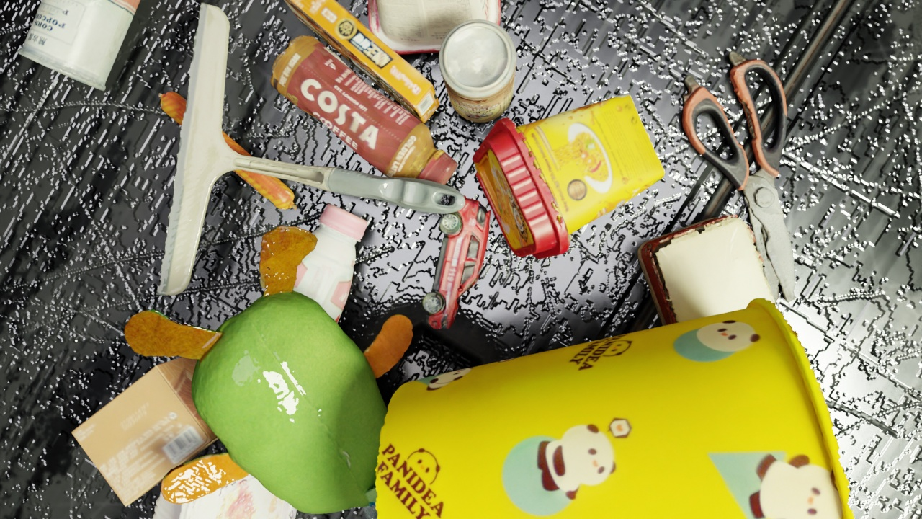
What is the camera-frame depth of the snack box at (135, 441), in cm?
57.8
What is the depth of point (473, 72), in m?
0.52
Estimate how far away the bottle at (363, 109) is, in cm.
57.9
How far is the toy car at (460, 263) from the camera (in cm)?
58.1
